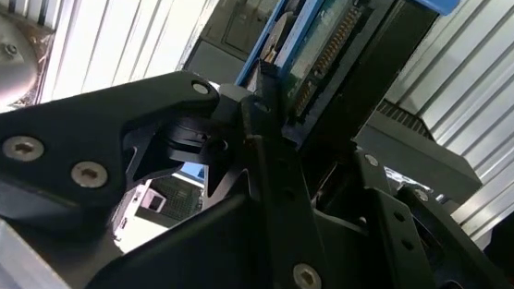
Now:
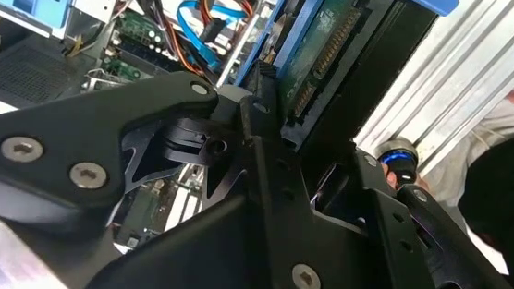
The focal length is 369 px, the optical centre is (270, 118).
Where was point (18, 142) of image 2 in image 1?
on the gripper
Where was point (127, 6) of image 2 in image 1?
hidden
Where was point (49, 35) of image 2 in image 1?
hidden
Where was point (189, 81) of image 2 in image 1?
on the gripper
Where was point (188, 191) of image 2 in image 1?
hidden
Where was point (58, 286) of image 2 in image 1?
on the gripper
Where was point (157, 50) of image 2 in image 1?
hidden
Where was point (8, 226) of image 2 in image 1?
on the gripper
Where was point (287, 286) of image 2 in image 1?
on the gripper
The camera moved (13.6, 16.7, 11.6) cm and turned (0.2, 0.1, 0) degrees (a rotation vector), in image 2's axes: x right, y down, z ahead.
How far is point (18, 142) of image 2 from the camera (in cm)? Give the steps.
In image 1: it moves with the camera, so can't triangulate
Depth ≈ 6.5 cm
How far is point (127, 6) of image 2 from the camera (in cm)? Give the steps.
In image 1: hidden, so can't triangulate
Depth ≈ 47.5 cm
